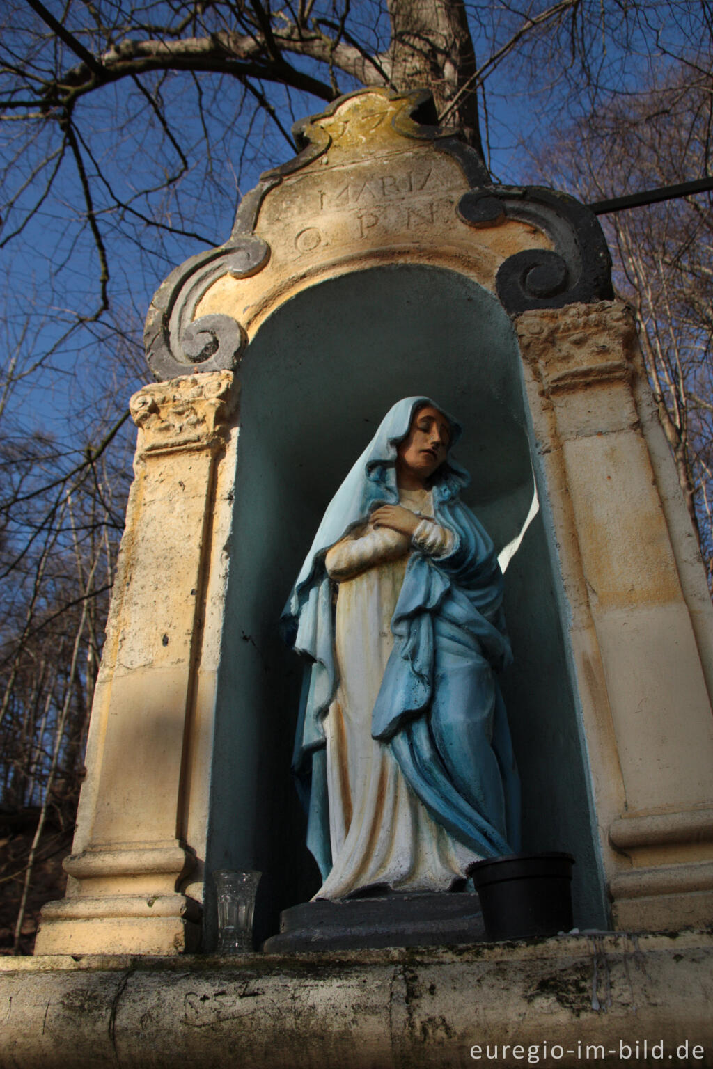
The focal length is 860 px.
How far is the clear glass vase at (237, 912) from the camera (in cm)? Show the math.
Edges: (237, 871), (237, 954)
Real span ≈ 25.3 cm
Apparent span = 954 - 871 = 83 px
Distance from the camera = focal length * real span / apparent span = 860 * 25.3 / 83 = 262.1 cm
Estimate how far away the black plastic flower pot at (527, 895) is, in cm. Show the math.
Edges: (468, 874), (572, 874)
Real span ≈ 25.4 cm
Apparent span = 572 - 468 = 104 px
Distance from the camera = focal length * real span / apparent span = 860 * 25.4 / 104 = 210.0 cm
